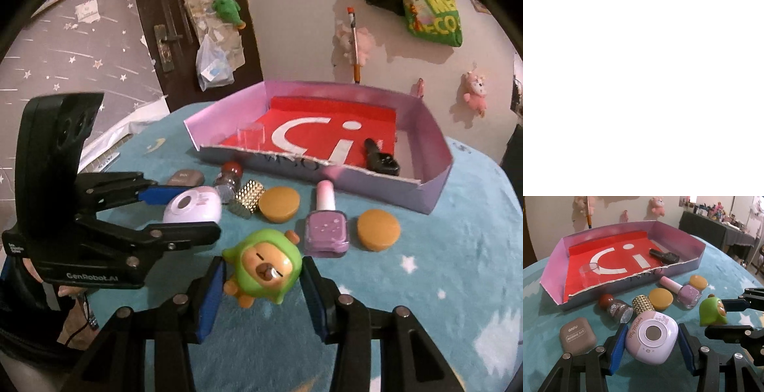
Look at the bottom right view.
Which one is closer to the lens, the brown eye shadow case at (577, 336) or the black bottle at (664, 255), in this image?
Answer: I'd say the brown eye shadow case.
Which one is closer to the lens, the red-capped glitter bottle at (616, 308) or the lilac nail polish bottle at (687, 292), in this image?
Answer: I'd say the red-capped glitter bottle.
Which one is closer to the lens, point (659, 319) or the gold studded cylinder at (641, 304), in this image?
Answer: I'd say point (659, 319).
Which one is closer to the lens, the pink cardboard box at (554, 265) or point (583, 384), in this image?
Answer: I'd say point (583, 384).
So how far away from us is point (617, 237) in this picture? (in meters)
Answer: It's about 0.325 meters away.
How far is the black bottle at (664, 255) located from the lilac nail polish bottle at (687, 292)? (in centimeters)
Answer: It comes to 11.6 centimeters.
